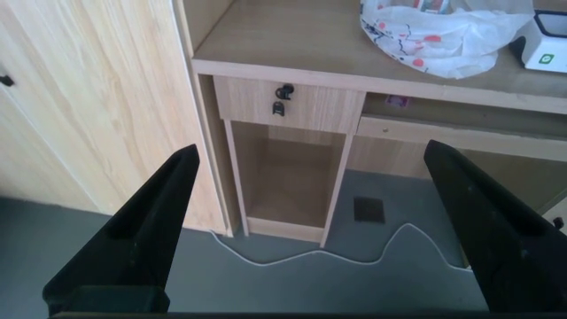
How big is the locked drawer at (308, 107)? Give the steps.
Actual size ≈ 28.4 cm
Edges: (217, 97), (361, 113)
Size in pixels = √((361 − 217)² + (113 − 97)²) = 145 px
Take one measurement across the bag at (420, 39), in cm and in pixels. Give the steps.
Actual size ≈ 23.6 cm
Edges: (371, 39), (512, 39)
Size in pixels = 512 − 371 = 141 px
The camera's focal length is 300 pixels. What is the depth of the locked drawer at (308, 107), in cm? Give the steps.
Distance from the camera = focal length × actual size / size in pixels = 300 × 28.4 / 145 = 58.8 cm
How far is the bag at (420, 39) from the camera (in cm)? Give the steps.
Distance from the camera = focal length × actual size / size in pixels = 300 × 23.6 / 141 = 50.2 cm
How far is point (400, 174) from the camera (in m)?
1.214
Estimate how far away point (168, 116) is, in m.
0.628
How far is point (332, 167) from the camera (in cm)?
91.8
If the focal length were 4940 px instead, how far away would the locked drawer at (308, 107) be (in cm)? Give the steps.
Distance from the camera = focal length × actual size / size in pixels = 4940 × 28.4 / 145 = 967.6 cm
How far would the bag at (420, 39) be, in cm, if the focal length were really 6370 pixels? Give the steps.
Distance from the camera = focal length × actual size / size in pixels = 6370 × 23.6 / 141 = 1066.2 cm
